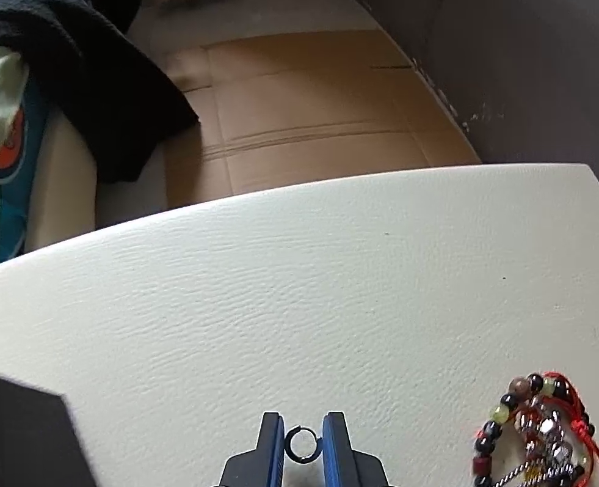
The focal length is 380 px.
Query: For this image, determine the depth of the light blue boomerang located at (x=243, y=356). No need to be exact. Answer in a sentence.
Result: I'd need a view that shows the light blue boomerang, and this one doesn't.
